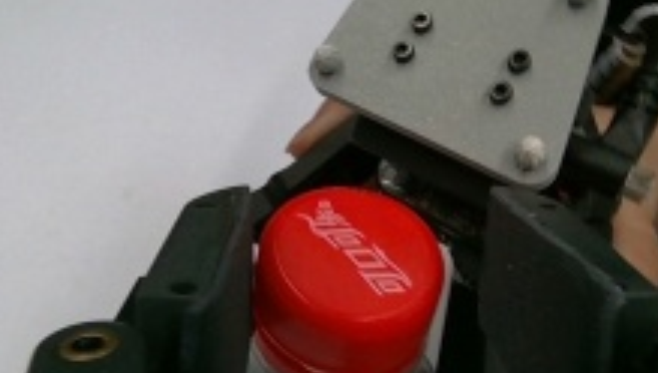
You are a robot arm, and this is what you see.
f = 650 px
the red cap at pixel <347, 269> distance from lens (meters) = 0.098
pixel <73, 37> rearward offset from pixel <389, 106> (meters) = 0.311
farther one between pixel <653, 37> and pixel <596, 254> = pixel <653, 37>
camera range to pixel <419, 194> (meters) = 0.175
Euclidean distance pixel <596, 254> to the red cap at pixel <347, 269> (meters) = 0.035
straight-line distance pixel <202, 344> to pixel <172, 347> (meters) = 0.004
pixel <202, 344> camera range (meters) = 0.075
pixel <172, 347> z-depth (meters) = 0.075
